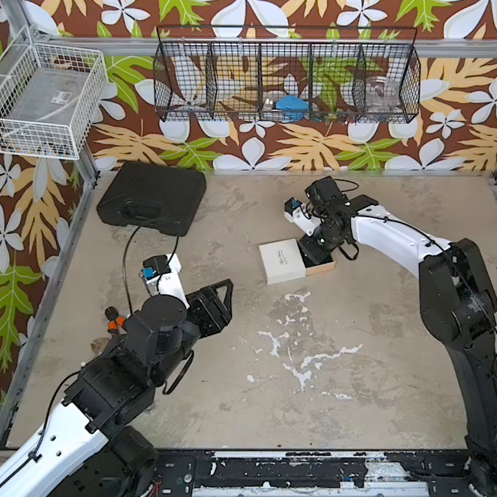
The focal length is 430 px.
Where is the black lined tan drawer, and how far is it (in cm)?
(326, 263), 100.8 cm
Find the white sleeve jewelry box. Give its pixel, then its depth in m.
(282, 260), 1.007 m
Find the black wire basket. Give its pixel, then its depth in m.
(233, 72), 0.996 m
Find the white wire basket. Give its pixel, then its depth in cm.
(42, 98), 86.8 cm
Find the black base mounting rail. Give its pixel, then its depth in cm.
(446, 476), 75.7 cm
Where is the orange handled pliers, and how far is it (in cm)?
(113, 321), 93.3 cm
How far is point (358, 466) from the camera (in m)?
0.774
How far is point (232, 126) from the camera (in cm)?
113.8
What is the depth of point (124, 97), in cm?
106.9
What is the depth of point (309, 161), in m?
1.243
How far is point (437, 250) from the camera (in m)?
0.608
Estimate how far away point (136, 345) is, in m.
0.524
